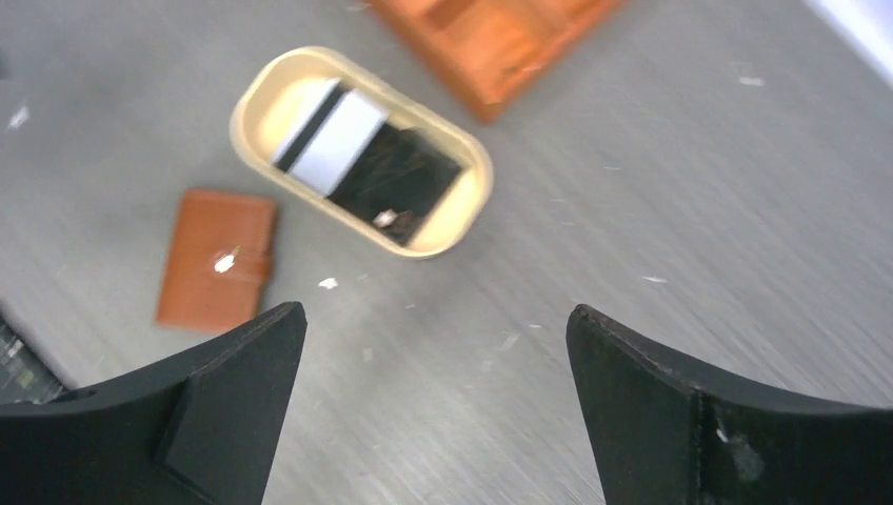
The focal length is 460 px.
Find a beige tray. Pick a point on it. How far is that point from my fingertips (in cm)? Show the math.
Where the fingertips would meet: at (431, 313), depth ≈ 14.9 cm
Beige tray: at (268, 107), depth ≈ 35.5 cm
Ahead = object depth - fingertip depth = 35.5 - 14.9 = 20.6 cm
Right of the fingertips ≈ -13.3 cm
Down from the fingertips ≈ -13.6 cm
Straight-line distance = √(ahead² + right² + down²) = √(20.6² + (-13.3)² + (-13.6)²) = 28.0 cm
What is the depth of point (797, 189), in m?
0.41
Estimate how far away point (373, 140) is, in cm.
36.7
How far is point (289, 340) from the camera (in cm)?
13.6
